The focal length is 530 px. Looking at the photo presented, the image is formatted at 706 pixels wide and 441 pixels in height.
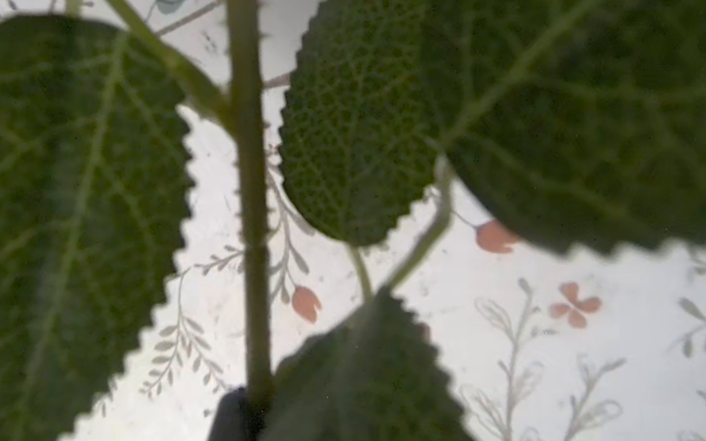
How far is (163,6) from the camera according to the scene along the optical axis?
0.466 feet

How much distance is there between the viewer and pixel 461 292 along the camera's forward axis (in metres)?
0.163

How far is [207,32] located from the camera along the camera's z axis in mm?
143

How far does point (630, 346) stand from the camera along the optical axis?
6.54 inches

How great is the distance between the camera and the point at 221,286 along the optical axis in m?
0.165

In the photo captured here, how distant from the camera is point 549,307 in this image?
0.164 m

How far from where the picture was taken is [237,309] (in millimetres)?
166

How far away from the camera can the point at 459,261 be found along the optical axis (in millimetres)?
161

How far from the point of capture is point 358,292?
6.44 inches
